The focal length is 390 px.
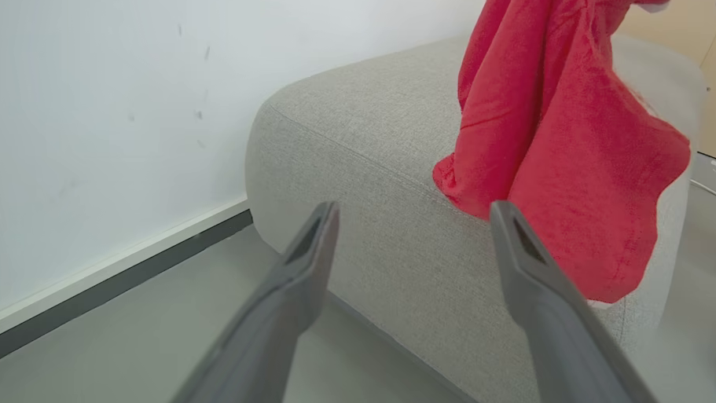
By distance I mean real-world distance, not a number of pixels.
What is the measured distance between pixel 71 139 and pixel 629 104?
600mm

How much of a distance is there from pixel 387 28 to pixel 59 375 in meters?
0.83

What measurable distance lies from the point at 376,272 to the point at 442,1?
802 mm

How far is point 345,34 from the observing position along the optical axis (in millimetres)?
764

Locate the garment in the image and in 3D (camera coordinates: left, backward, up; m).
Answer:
(561, 114), at (-0.116, -0.202, 0.050)

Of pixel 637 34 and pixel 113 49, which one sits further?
pixel 637 34

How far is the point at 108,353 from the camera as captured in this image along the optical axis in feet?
1.87

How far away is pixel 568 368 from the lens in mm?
64

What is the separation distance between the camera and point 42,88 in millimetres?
471

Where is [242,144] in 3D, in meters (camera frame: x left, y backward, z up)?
(0.200, -0.706, 0.101)

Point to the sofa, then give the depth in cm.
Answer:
[348, 120], 47.2 cm

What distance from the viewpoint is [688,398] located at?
1.695 feet

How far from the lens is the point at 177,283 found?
0.67m

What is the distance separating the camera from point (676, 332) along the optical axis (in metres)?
0.61

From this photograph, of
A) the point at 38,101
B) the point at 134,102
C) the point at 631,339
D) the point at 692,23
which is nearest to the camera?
the point at 631,339

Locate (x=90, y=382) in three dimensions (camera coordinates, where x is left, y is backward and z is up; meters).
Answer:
(0.349, -0.536, -0.239)

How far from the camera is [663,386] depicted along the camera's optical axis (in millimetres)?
535

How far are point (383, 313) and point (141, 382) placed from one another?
341 millimetres

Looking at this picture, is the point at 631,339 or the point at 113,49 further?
the point at 113,49
